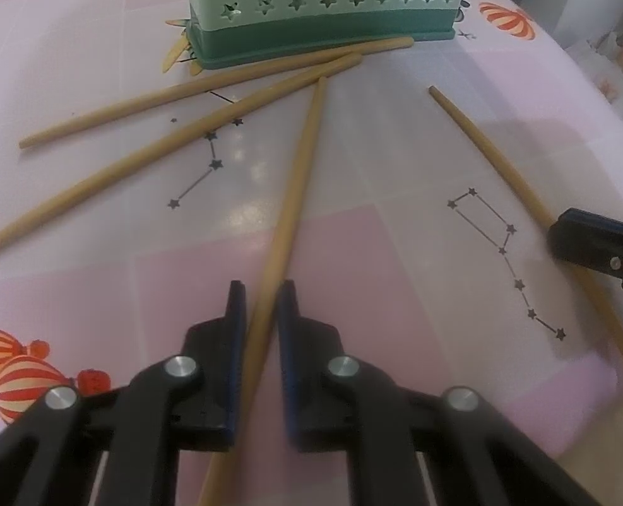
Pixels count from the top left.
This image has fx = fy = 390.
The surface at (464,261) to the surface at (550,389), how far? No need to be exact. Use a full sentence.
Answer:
The Euclidean distance from the surface at (464,261) to the surface at (550,389) measures 7 centimeters.
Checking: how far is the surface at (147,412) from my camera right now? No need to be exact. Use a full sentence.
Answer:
Looking through the camera, the surface at (147,412) is about 7 centimeters away.
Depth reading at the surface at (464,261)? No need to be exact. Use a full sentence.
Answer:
The distance from the camera to the surface at (464,261) is 15 centimeters.
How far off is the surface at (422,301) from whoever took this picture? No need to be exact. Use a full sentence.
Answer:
Seen from the camera, the surface at (422,301) lies at a depth of 14 centimeters.
